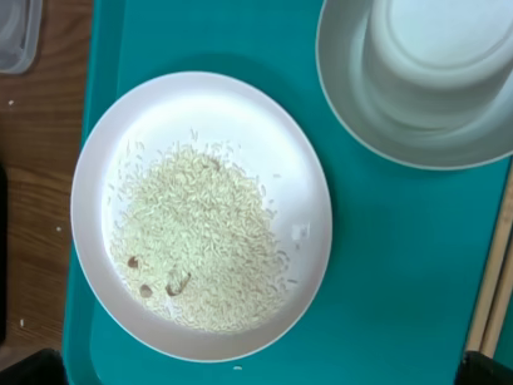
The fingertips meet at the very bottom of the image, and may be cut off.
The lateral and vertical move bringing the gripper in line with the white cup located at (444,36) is 0.07 m right and 0.07 m up.
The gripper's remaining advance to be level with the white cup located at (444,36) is 0.09 m.
